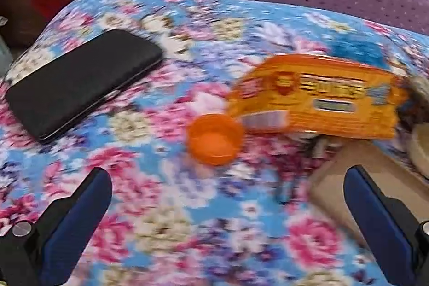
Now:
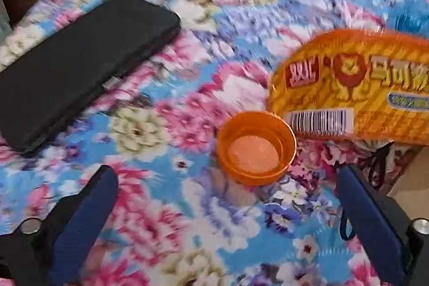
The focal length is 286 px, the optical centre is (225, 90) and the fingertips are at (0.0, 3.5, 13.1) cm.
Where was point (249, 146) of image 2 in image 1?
[210, 138]
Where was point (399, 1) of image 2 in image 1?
[344, 34]
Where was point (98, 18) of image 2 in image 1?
[98, 45]
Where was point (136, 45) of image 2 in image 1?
[130, 67]
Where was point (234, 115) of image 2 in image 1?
[200, 117]
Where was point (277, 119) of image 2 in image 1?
[231, 120]
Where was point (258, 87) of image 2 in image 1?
[220, 100]
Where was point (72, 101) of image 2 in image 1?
[81, 104]
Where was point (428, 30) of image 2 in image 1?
[359, 54]
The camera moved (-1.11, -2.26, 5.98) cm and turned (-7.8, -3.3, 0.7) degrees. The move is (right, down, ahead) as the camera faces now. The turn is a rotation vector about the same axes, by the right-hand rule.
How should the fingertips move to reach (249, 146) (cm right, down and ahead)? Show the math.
Match in image 1: (210, 138)
Lens distortion: small
Corrected for the turn = (210, 138) rotated by (7.8, 3.3, -0.7) degrees = (227, 99)
Parallax in y = 99 - 146 = -47 px
Pixels from centre = 99 - 90 = 9 px
Depth = (focal length × move down - pixels from centre × move ahead) / parallax = (286 × (-2.26) - 9 × 5.98) / (-47) = (-646.36 - 53.82) / (-47) = -700.18 / (-47) = 14.9 cm
Right of the camera = (x - centre x) × depth / focal length = (249 - 225) × 14.9 / 286 = 1.3 cm
Down from the camera = (y - centre y) × depth / focal length = (146 - 90) × 14.9 / 286 = 2.9 cm
Offset = (right, down, depth) - fingertips = (1.3, 2.9, 14.9) - (0.0, 3.5, 13.1) = (1.3, -0.6, 1.8) cm
Between the fingers? no
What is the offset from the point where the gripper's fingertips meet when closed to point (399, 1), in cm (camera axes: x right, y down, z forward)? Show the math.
Match in image 1: (344, 34)
Lens distortion: too large to triangulate
Depth by eye ≈ 25.9 cm
Right of the camera ≈ 19.1 cm
Down from the camera ≈ -9.7 cm
Offset = (right, down, depth) - fingertips = (19.1, -9.7, 25.9) - (0.0, 3.5, 13.1) = (19.1, -13.2, 12.8) cm
Between the fingers? no
